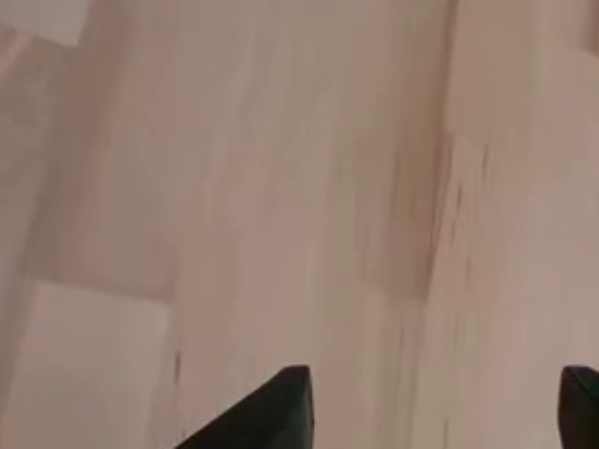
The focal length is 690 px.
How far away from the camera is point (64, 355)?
0.22 metres

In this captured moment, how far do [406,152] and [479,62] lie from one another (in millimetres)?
60

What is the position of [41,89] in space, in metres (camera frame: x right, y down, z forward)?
(-0.083, -0.043, 0.237)

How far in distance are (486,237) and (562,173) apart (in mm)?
53

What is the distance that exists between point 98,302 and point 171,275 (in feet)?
0.08

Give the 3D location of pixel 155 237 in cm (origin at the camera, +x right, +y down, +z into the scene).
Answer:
(-4.7, 0.5, 23.5)

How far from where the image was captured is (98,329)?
8.75 inches

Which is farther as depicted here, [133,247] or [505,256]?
[505,256]

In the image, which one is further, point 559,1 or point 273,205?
point 559,1

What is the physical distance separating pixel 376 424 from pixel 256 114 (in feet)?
0.40

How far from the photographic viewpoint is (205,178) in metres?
0.25

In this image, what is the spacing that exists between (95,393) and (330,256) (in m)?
0.09

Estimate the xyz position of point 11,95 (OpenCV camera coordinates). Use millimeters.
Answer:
(-91, -40, 233)

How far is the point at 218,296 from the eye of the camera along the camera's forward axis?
0.775 feet

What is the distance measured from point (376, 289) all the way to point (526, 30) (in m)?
0.15

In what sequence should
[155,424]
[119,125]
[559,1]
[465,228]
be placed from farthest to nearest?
[559,1] > [465,228] > [119,125] > [155,424]

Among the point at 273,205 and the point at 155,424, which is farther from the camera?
the point at 273,205

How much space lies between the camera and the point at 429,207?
27.1cm

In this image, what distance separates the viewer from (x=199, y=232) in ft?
0.79

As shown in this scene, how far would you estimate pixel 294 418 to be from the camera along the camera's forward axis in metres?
0.09

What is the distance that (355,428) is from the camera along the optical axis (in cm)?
23.8

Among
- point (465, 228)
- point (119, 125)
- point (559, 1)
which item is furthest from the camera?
point (559, 1)

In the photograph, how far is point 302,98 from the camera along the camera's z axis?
0.871 ft
